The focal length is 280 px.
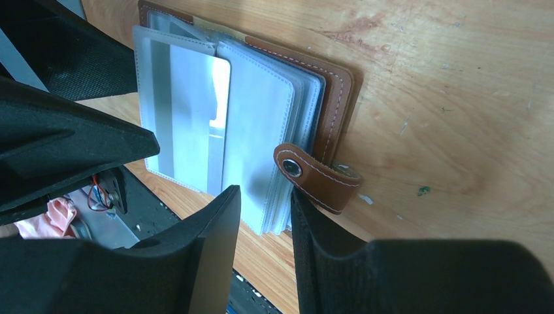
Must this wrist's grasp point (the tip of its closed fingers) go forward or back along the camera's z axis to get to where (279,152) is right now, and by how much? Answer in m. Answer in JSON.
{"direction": "back", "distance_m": 0.023}

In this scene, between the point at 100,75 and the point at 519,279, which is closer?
the point at 519,279

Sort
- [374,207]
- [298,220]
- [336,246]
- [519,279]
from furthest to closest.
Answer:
[374,207] → [298,220] → [336,246] → [519,279]

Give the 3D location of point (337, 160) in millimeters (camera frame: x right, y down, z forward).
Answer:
(29, 2, 130)

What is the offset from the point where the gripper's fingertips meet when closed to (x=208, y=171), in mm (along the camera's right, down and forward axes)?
(-34, -10, 20)

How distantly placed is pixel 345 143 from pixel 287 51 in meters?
0.048

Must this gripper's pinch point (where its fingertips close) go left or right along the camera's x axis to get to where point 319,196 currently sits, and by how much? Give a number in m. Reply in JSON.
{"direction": "right", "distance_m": 0.026}

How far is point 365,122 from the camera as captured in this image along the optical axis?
114mm

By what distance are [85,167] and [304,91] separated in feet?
0.363

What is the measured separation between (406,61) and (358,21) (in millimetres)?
23

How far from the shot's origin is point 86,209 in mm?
581

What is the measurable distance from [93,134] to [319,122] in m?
0.101

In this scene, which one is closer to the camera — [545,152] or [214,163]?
[545,152]

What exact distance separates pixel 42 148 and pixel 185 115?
66 millimetres

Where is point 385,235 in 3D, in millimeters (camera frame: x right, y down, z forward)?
(51, 36, 128)

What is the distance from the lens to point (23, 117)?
0.362ft

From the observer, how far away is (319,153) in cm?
13.1

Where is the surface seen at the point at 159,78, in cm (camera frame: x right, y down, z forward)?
(-6.3, -4.2, 15.3)

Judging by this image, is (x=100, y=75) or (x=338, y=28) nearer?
(x=338, y=28)

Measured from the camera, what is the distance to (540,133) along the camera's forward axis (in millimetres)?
80

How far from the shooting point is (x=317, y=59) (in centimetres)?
11.7

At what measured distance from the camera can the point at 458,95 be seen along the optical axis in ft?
0.294

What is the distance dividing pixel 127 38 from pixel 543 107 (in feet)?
0.816

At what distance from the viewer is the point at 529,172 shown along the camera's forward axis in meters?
0.085

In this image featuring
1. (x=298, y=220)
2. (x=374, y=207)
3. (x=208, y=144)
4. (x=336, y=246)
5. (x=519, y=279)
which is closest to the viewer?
(x=519, y=279)

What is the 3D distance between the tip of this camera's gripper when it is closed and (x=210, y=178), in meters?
0.041

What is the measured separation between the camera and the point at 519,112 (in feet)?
0.267
